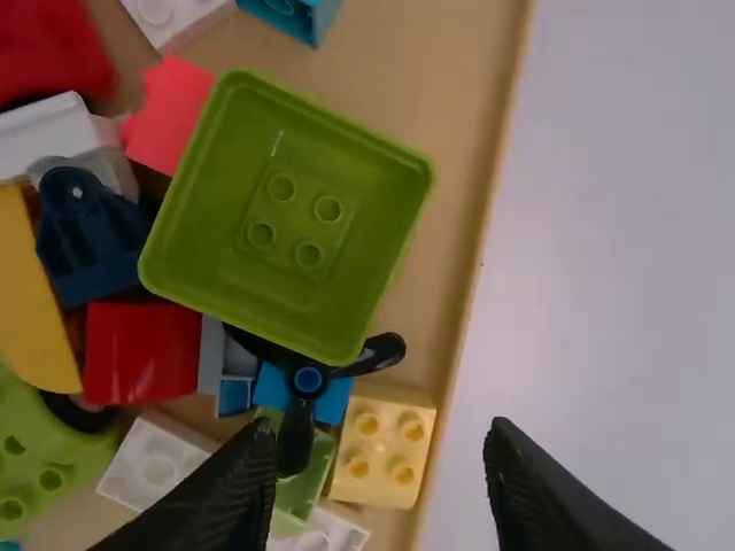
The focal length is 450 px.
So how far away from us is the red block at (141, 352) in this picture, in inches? 5.5in
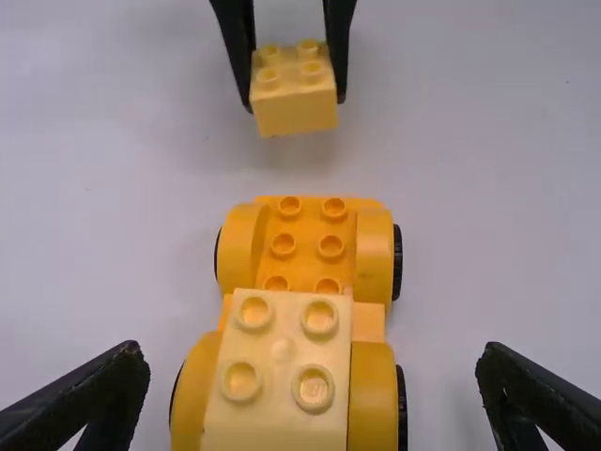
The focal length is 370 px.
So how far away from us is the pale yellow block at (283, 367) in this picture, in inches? 3.4in
